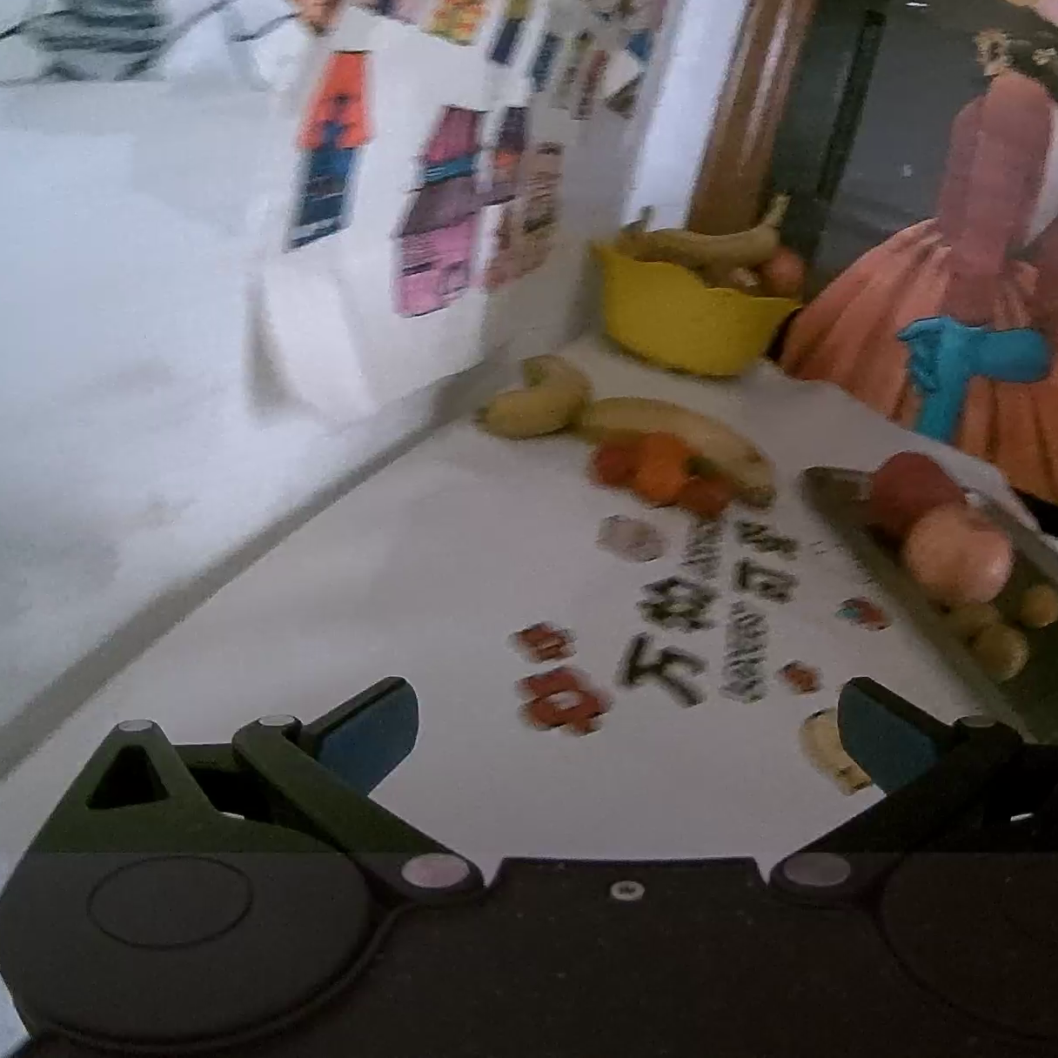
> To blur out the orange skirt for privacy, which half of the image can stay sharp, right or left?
left
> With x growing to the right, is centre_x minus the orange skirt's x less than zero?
yes
